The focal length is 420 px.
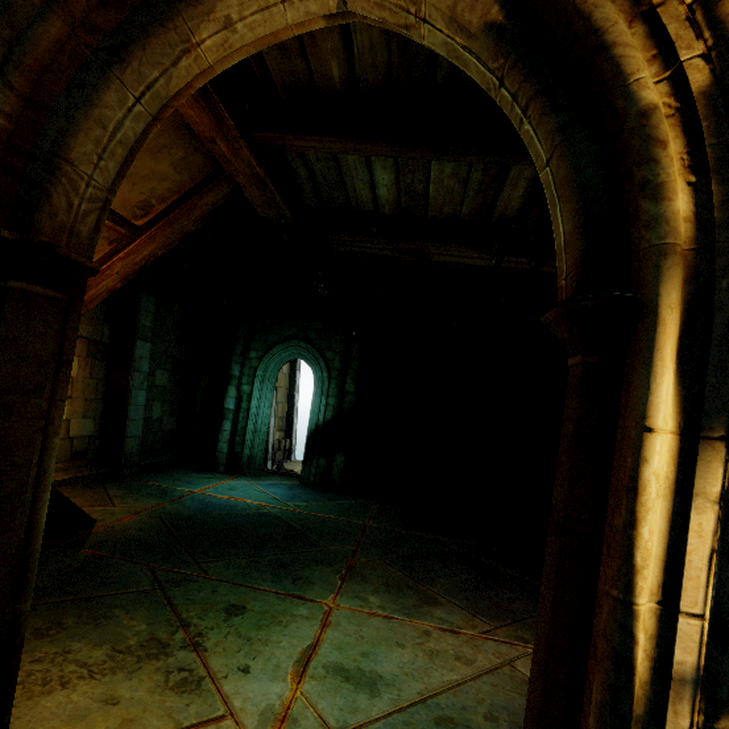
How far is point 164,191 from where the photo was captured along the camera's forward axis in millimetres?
3836

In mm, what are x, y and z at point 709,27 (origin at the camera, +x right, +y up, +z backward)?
(903, 879, -1165)

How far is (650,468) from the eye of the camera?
1.10 metres

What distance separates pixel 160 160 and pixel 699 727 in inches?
173

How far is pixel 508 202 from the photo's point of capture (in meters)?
4.57

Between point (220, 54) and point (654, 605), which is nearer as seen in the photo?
point (654, 605)

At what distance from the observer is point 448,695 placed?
3994 mm

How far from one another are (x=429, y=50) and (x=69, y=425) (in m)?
10.2

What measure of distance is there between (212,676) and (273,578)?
226cm

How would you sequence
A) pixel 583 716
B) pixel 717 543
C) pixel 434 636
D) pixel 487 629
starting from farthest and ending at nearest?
pixel 487 629 > pixel 434 636 > pixel 583 716 > pixel 717 543

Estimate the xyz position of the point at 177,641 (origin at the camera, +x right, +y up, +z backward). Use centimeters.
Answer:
(-195, -288, -421)

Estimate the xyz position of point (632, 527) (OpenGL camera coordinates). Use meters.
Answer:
(0.70, -0.43, -1.09)

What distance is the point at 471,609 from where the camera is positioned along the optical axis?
19.5ft

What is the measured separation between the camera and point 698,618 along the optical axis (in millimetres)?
1026

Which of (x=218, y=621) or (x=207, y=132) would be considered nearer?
(x=207, y=132)

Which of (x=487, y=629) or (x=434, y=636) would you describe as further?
(x=487, y=629)

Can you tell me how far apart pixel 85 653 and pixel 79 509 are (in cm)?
357

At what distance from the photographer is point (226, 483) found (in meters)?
11.4

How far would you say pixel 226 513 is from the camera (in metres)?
8.73

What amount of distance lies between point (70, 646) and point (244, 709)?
188 centimetres

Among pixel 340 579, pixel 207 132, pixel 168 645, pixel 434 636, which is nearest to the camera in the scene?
pixel 207 132

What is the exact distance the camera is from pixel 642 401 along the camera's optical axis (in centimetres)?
113

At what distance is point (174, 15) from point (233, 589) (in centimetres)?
588
